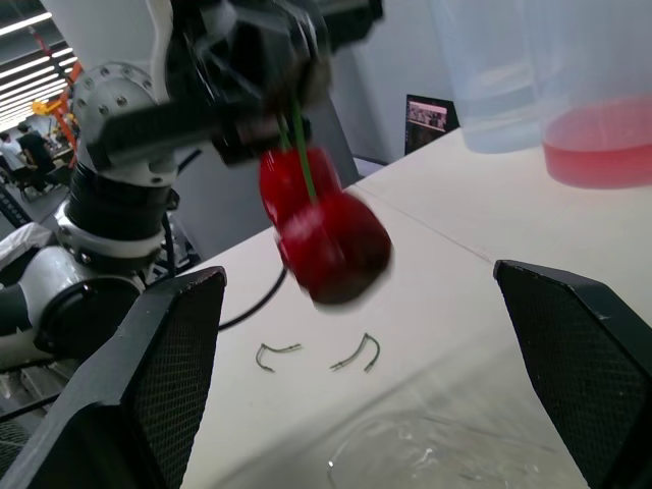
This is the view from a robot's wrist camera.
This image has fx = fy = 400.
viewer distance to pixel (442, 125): 1025 mm
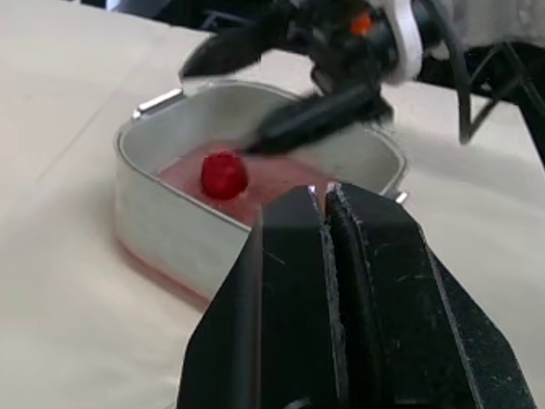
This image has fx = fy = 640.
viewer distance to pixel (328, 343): 63 mm
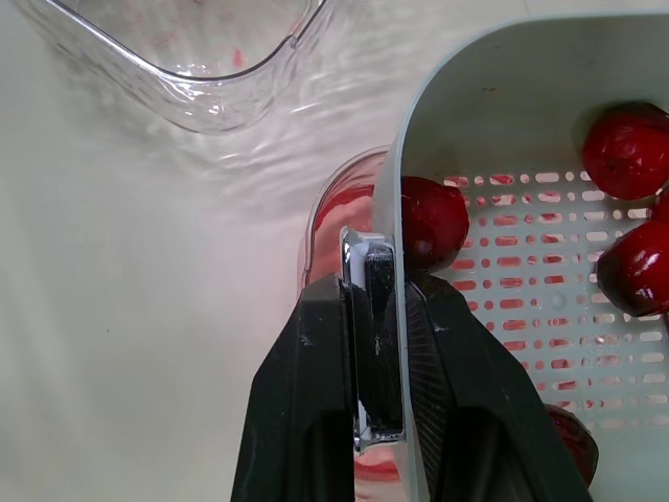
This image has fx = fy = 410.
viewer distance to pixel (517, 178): 136 mm
